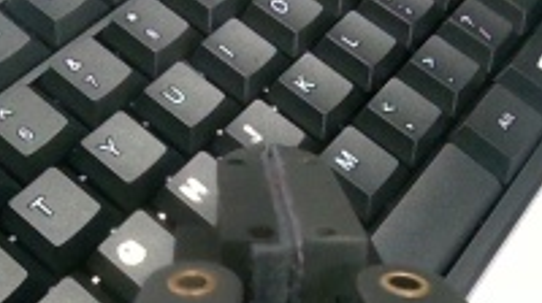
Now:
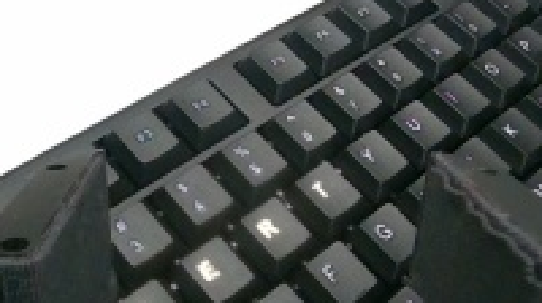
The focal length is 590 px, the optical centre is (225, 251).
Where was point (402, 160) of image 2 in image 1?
[159, 146]
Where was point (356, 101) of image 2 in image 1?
[96, 76]
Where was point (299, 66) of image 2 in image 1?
[21, 38]
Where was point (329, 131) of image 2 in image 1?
[57, 123]
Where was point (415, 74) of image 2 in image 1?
[180, 27]
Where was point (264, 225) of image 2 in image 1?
out of view
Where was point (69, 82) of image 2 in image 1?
out of view
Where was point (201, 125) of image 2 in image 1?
out of view
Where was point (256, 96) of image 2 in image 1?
out of view
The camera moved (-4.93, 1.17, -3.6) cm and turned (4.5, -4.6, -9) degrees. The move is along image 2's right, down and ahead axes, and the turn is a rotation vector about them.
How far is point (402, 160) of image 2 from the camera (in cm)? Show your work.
In image 1: (159, 146)
Lens distortion: small
Corrected for the turn = (159, 146) rotated by (-4.5, 4.6, 9) degrees = (220, 188)
Shift in x = 220 - 402 = -182 px
Pixels from centre = 220 - 225 = -5 px
Depth = (focal length * move right - pixels from centre * move ahead) / shift = (590 * (-4.93) - (-5) * (-3.6)) / (-182) = (-2908.7 - 18) / (-182) = -2926.7 / (-182) = 16.1 cm
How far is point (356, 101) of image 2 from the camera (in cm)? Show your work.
In image 1: (96, 76)
Lens distortion: small
Corrected for the turn = (96, 76) rotated by (-4.5, 4.6, 9) degrees = (171, 113)
Shift in x = 171 - 356 = -185 px
Pixels from centre = 171 - 225 = -54 px
Depth = (focal length * move right - pixels from centre * move ahead) / shift = (590 * (-4.93) - (-54) * (-3.6)) / (-185) = (-2908.7 - 194.4) / (-185) = -3103.1 / (-185) = 16.8 cm
